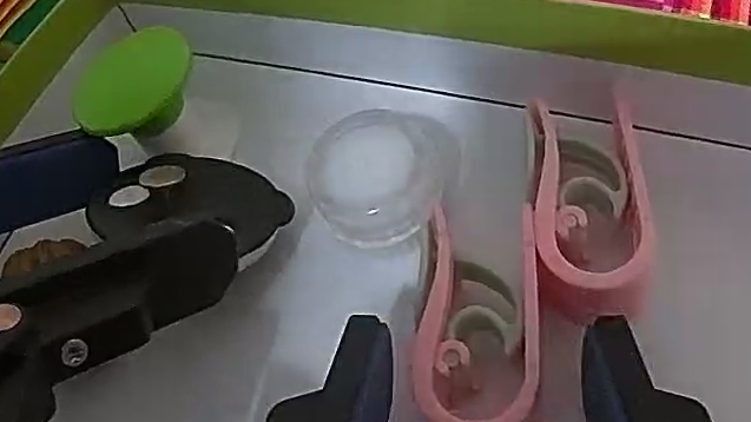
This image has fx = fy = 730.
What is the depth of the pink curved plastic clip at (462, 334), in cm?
12.3
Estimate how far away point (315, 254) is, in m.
0.155
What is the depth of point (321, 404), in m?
0.093
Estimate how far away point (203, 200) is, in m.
0.146
